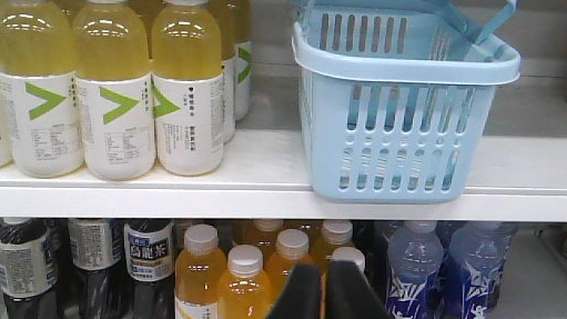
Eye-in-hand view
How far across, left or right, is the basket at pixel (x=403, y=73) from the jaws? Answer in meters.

Right: 0.072 meters

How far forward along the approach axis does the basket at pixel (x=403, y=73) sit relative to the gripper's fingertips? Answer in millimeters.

Around 334 millimeters

